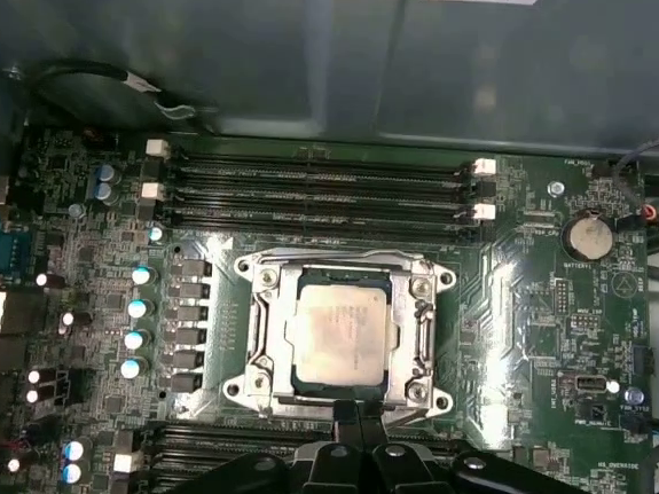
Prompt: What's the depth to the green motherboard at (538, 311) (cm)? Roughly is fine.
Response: 21 cm.

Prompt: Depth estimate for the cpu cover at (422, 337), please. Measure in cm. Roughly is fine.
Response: 20 cm.

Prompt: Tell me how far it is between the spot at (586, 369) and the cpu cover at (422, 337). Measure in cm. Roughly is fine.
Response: 8 cm.

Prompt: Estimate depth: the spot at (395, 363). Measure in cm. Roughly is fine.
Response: 20 cm.

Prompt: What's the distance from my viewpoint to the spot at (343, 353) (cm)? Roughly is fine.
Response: 20 cm.

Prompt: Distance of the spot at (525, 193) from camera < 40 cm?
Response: Yes.

